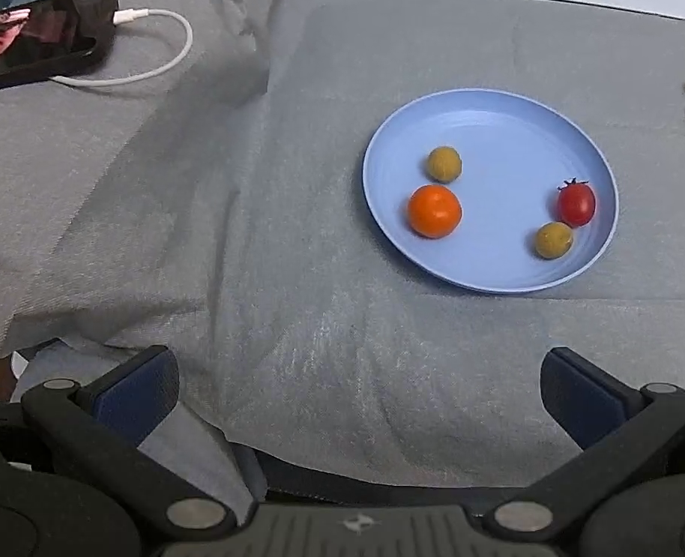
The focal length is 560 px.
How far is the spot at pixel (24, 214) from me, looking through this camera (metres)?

0.248 metres

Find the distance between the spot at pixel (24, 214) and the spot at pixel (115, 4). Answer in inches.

5.8 inches

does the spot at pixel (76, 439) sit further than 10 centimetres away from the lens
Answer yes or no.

no

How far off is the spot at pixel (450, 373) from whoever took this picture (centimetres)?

35.1 centimetres

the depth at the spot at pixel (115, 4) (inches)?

11.7 inches

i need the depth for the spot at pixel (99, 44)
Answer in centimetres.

28.1 centimetres

